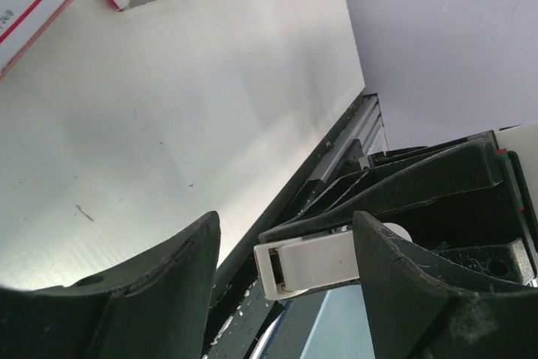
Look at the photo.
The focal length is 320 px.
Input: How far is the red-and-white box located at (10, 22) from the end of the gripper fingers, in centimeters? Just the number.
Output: 14.6
